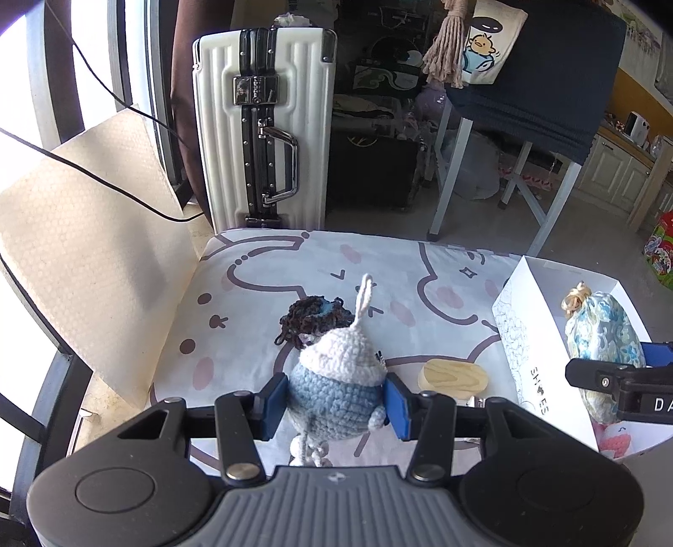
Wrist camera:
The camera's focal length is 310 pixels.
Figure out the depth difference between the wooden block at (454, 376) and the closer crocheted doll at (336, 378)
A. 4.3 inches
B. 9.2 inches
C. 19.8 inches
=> B
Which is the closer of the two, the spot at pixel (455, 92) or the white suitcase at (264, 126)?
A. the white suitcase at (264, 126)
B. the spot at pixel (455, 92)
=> A
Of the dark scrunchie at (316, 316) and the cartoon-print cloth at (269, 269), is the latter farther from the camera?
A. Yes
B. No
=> A
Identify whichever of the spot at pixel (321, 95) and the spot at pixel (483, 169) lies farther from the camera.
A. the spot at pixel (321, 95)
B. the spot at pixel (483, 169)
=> B
